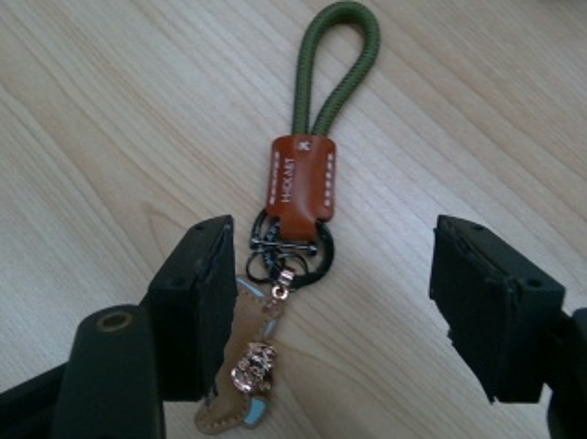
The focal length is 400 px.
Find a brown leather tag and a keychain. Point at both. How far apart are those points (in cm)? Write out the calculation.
Brown leather tag: pixel (300, 189), depth ~ 14.9 cm
Keychain: pixel (293, 245), depth ~ 15.0 cm
Offset in the image plane ~ 2.1 cm
Depth offset = 15.0 - 14.9 = 0.1 cm
Straight-line distance = sqrt(offset in the image plane**2 + depth offset**2) = sqrt(2.1**2 + 0.1**2) = 2.1 cm
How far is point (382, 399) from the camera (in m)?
0.15
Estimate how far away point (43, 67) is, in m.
0.18
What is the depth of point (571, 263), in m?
0.15
